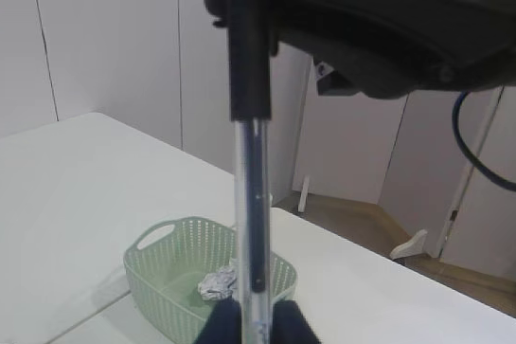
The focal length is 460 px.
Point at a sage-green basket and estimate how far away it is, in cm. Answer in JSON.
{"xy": [166, 270], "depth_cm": 67.6}
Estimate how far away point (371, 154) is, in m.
2.03
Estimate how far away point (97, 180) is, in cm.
92.9
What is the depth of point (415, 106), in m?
1.85
